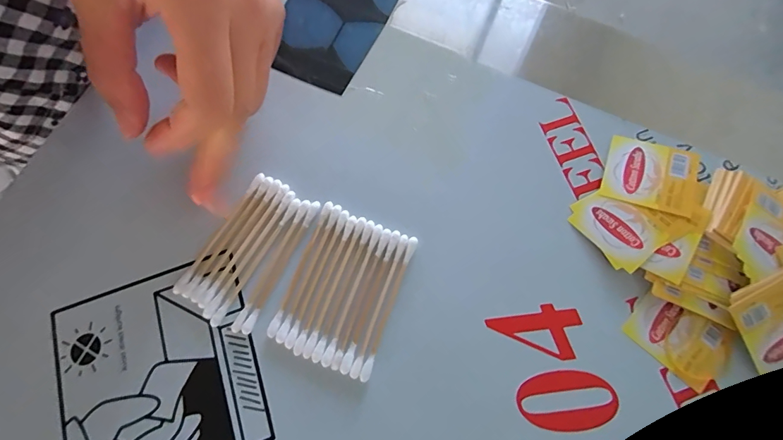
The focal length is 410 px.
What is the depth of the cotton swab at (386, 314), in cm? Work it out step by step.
Edges: (411, 236), (359, 380)
True span ≈ 7.2 cm
Span in pixels = √((411 − 359)² + (380 − 236)²) = 153 px
Distance = focal length × true span / span in pixels = 410 × 7.2 / 153 = 19.3 cm
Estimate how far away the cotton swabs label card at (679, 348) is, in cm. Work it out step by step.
Edges: (628, 317), (723, 368)
True span ≈ 5.2 cm
Span in pixels = √((723 − 628)² + (368 − 317)²) = 108 px
Distance = focal length × true span / span in pixels = 410 × 5.2 / 108 = 19.7 cm
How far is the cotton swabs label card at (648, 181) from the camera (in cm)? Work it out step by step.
Edges: (605, 163), (697, 185)
True span ≈ 5.0 cm
Span in pixels = √((697 − 605)² + (185 − 163)²) = 95 px
Distance = focal length × true span / span in pixels = 410 × 5.0 / 95 = 21.6 cm
